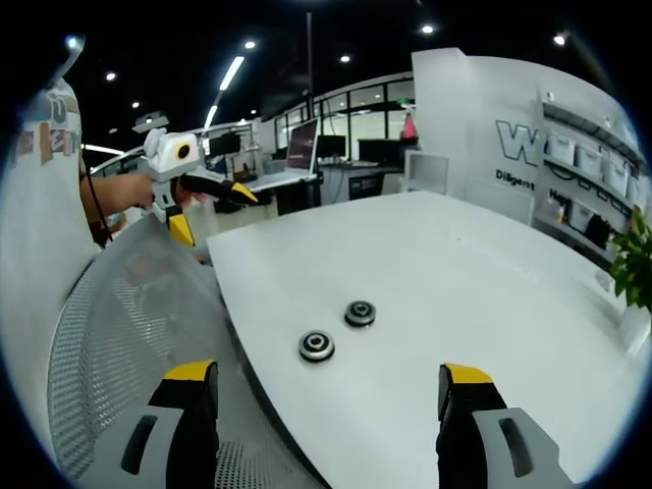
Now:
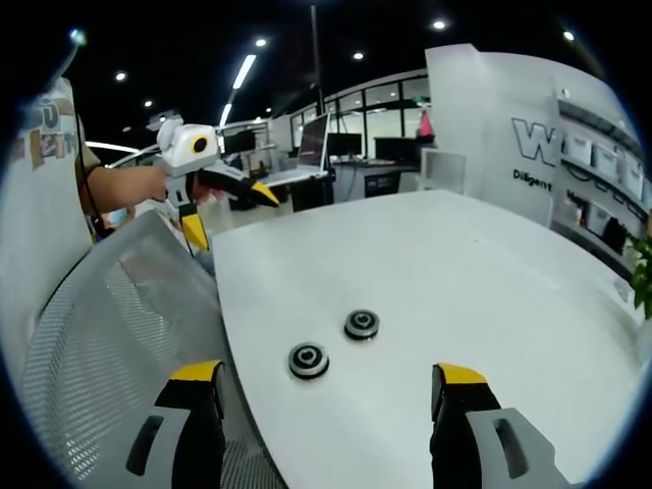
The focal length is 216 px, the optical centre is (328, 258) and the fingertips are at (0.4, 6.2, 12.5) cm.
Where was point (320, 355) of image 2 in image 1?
[327, 340]
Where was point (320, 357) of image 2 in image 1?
[327, 342]
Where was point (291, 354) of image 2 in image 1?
[301, 339]
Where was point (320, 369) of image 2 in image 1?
[328, 353]
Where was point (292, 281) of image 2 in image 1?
[291, 278]
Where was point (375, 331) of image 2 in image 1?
[372, 319]
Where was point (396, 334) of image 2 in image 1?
[393, 323]
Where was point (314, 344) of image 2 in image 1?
[321, 332]
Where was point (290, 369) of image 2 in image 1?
[300, 353]
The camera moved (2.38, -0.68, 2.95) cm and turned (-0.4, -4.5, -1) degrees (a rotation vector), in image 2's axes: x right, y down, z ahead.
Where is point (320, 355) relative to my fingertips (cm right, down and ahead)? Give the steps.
In image 1: (327, 340)
Lens distortion: small
With the camera's turn undone = (327, 340) rotated by (0.4, 4.5, 1) degrees = (343, 339)
Shift in x = 343 - 320 = 23 px
Pixels from centre = 343 - 328 = 15 px
Depth = (focal length * move right - pixels from centre * move ahead) / shift = (216 * 2.38 - 15 * 2.95) / 23 = (514.08 - 44.25) / 23 = 469.83 / 23 = 20.4 cm
Right of the camera ~ -0.8 cm
Down from the camera ~ 9.8 cm
Offset = (right, down, depth) - fingertips = (-0.8, 9.8, 20.4) - (0.4, 6.2, 12.5) = (-1.2, 3.6, 7.9) cm
Between the fingers? no
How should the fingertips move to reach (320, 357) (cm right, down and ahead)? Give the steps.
In image 1: (327, 342)
Lens distortion: small
With the camera's turn undone = (327, 342) rotated by (0.4, 4.5, 1) degrees = (343, 341)
Shift in x = 343 - 320 = 23 px
Pixels from centre = 343 - 328 = 15 px
Depth = (focal length * move right - pixels from centre * move ahead) / shift = (216 * 2.38 - 15 * 2.95) / 23 = (514.08 - 44.25) / 23 = 469.83 / 23 = 20.4 cm
Right of the camera ~ -0.8 cm
Down from the camera ~ 10.1 cm
Offset = (right, down, depth) - fingertips = (-0.8, 10.1, 20.4) - (0.4, 6.2, 12.5) = (-1.2, 3.9, 7.9) cm
Between the fingers? no
